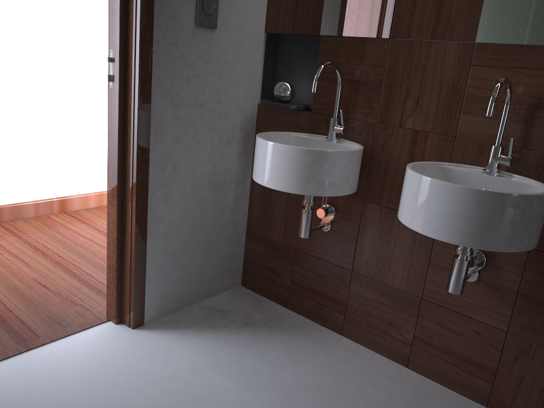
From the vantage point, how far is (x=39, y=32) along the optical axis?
290 centimetres

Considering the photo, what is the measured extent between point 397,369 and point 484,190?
3.19 ft

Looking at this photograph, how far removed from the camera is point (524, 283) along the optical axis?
1593mm

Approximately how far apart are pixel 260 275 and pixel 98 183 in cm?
171

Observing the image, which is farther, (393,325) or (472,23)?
(393,325)

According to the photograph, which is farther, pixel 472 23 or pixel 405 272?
pixel 405 272

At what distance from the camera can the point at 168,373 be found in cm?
175

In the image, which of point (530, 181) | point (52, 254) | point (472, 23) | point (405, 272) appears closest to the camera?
point (530, 181)

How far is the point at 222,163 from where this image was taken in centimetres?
216

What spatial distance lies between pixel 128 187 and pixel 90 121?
1699 millimetres

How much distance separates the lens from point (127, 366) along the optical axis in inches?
69.3

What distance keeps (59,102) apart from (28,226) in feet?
2.72

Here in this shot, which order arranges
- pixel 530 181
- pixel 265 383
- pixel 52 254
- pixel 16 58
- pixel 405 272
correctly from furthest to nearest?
pixel 16 58 > pixel 52 254 > pixel 405 272 > pixel 265 383 > pixel 530 181

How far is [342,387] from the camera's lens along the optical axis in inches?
69.8

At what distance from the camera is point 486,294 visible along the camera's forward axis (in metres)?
1.68

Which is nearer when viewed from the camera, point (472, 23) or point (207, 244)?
point (472, 23)

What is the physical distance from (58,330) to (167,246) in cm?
55

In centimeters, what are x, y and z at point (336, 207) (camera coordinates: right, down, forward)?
(28, 1, 203)

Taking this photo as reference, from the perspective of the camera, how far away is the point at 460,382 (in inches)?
70.5

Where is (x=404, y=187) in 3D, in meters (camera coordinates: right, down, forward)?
(0.41, -0.05, 1.47)

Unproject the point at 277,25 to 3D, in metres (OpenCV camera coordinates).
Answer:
(0.02, -0.79, 2.09)

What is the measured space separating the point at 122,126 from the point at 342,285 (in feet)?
3.72

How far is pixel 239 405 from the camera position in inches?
63.7
